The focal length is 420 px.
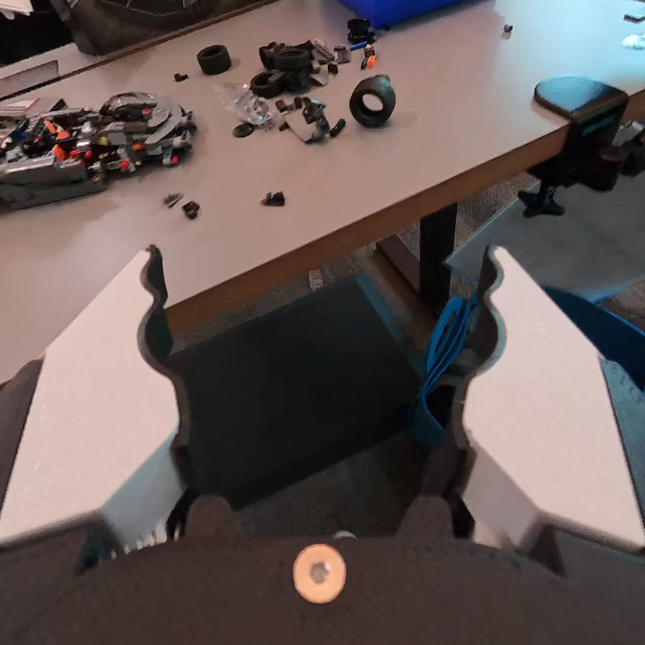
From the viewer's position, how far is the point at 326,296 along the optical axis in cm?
130.8

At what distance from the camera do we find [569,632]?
48 mm

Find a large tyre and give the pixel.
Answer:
[373, 101]

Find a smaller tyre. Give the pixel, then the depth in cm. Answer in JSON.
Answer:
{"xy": [213, 59], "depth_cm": 53.0}

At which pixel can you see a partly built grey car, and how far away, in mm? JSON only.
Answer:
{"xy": [41, 148], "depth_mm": 438}

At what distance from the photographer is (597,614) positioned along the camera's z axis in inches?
1.95

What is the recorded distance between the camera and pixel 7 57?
69.66 inches

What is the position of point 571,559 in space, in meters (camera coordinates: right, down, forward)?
(0.032, 0.030, 0.057)

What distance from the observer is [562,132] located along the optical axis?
0.361 meters

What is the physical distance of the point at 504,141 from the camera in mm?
359

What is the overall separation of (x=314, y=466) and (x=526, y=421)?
3.329 ft

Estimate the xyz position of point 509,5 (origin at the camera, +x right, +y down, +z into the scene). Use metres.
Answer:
(0.247, -0.422, 0.509)

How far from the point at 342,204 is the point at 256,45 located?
406mm

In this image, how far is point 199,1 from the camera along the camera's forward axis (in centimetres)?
65.9

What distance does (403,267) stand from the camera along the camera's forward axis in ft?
4.246

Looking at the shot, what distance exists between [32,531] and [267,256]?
0.940ft

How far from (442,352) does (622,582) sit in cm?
81.8

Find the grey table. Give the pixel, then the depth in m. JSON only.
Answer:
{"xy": [444, 132], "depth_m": 0.382}
